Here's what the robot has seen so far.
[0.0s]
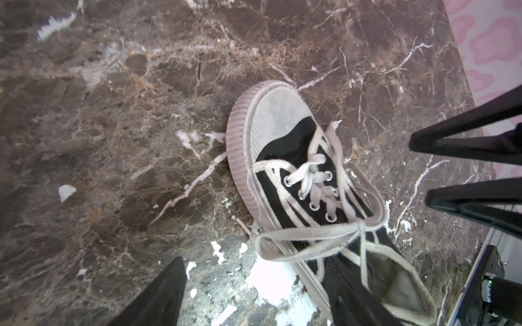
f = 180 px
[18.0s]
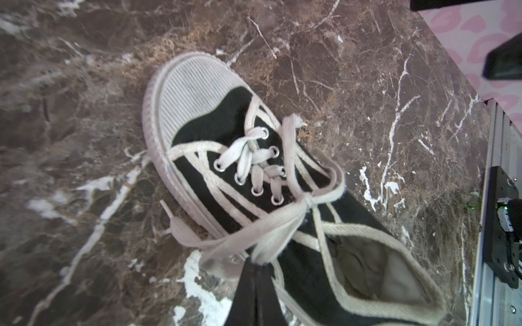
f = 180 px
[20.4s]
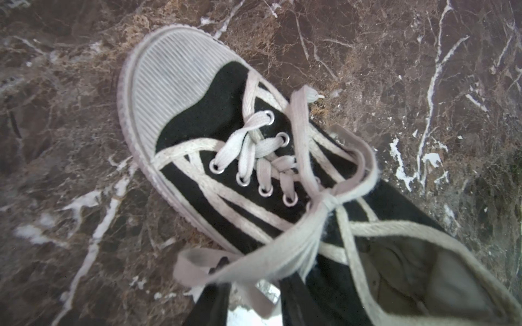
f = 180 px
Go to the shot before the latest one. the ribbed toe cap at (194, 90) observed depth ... 134 millimetres
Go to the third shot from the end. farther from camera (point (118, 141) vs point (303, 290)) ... point (303, 290)
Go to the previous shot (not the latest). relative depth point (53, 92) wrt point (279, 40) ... -94 millimetres
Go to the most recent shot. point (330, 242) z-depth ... 81 millimetres
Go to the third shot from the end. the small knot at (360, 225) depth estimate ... 129 millimetres
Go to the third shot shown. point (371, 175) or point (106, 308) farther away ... point (106, 308)
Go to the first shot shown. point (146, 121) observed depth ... 148 millimetres
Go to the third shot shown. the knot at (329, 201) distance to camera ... 77 millimetres
